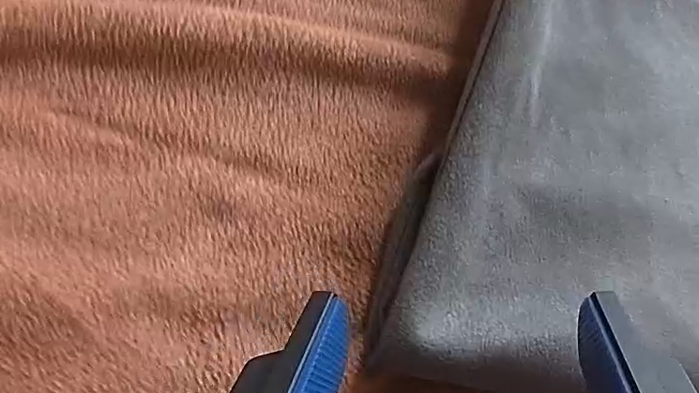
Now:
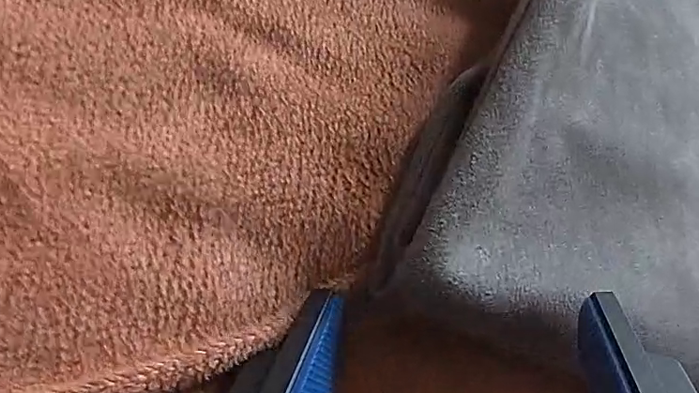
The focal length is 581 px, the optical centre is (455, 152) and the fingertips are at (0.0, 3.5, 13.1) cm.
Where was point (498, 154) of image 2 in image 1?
[453, 234]
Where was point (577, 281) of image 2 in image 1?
[541, 326]
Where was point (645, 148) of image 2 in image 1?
[604, 190]
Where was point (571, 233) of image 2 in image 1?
[534, 283]
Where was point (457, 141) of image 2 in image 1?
[419, 226]
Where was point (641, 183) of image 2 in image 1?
[602, 224]
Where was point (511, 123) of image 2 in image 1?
[462, 205]
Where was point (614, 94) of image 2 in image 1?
[569, 145]
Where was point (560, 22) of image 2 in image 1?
[500, 103]
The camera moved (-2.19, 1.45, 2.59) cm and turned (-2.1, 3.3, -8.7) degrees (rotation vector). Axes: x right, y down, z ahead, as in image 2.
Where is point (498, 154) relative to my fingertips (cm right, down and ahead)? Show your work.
In image 1: (453, 234)
Lens distortion: small
With the camera's turn undone = (453, 234) rotated by (2.1, -3.3, 8.7) degrees = (409, 209)
Shift in x = 409 - 498 = -89 px
Pixels from centre = 409 - 455 = -46 px
Depth = (focal length × move right - pixels from centre × move ahead) / shift = (581 × (-2.19) - (-46) × 2.59) / (-89) = (-1272.39 - (-119.14)) / (-89) = -1153.25 / (-89) = 13.0 cm
Right of the camera = (x - centre x) × depth / focal length = (498 - 455) × 13.0 / 581 = 1.0 cm
Down from the camera = (y - centre y) × depth / focal length = (154 - 152) × 13.0 / 581 = 0.0 cm
From the fingertips = (right, down, depth) - fingertips = (1.0, 0.0, 13.0) - (0.0, 3.5, 13.1) = (1.0, -3.5, -0.1) cm
If I closed now, would that point be between the fingertips? no
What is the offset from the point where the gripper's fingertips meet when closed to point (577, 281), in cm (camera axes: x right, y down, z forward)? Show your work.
In image 1: (541, 326)
Lens distortion: small
With the camera's turn undone = (541, 326) rotated by (2.1, -3.3, 8.7) degrees = (481, 310)
Shift in x = 481 - 577 = -96 px
Pixels from centre = 481 - 455 = 26 px
Depth = (focal length × move right - pixels from centre × move ahead) / shift = (581 × (-2.19) - 26 × 2.59) / (-96) = (-1272.39 - 67.34) / (-96) = -1339.73 / (-96) = 14.0 cm
Right of the camera = (x - centre x) × depth / focal length = (577 - 455) × 14.0 / 581 = 2.9 cm
Down from the camera = (y - centre y) × depth / focal length = (281 - 152) × 14.0 / 581 = 3.1 cm
From the fingertips = (right, down, depth) - fingertips = (2.9, 3.1, 14.0) - (0.0, 3.5, 13.1) = (2.9, -0.4, 0.9) cm
If I closed now, would that point be between the fingertips? maybe
